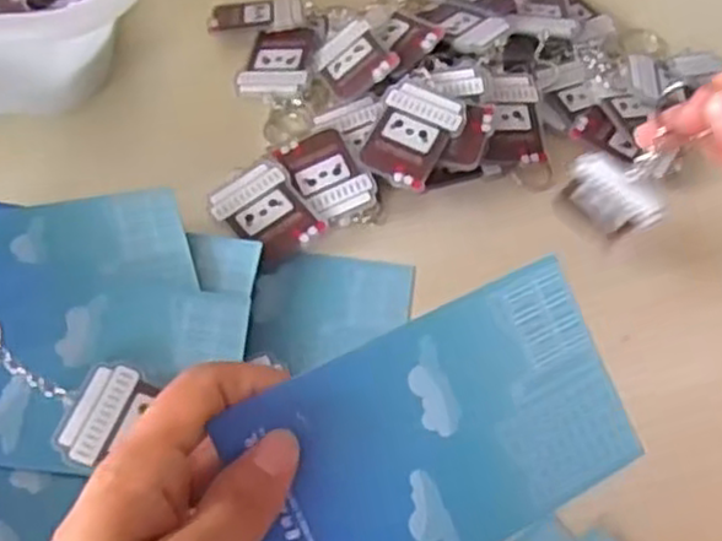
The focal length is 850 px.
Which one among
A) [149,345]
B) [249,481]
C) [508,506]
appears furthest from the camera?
[149,345]

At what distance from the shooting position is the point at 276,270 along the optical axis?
1.268 ft

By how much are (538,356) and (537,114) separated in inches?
6.96

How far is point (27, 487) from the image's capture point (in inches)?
12.12

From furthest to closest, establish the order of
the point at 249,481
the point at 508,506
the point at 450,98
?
1. the point at 450,98
2. the point at 508,506
3. the point at 249,481

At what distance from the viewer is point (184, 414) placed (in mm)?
251

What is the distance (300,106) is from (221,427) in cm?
22.7

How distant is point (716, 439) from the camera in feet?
1.138

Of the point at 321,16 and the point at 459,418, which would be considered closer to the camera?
the point at 459,418

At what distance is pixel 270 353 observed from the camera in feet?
1.179

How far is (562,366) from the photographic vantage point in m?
0.296

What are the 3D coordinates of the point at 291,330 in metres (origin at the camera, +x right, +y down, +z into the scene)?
(-0.030, 0.026, 0.369)

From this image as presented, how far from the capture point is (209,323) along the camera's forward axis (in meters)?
0.351

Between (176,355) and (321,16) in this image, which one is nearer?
(176,355)

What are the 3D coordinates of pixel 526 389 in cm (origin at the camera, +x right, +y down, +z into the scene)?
(5.7, 4.1, 29.1)

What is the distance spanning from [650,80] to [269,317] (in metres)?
0.239

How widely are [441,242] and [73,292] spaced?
16.3 centimetres

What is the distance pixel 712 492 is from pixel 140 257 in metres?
0.257

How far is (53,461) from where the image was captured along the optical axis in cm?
31.3

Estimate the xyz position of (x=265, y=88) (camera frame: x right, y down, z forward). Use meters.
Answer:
(-0.050, -0.096, 0.448)

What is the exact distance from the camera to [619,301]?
0.377m

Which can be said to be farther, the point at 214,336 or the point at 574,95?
the point at 574,95

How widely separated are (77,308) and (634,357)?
0.234 m
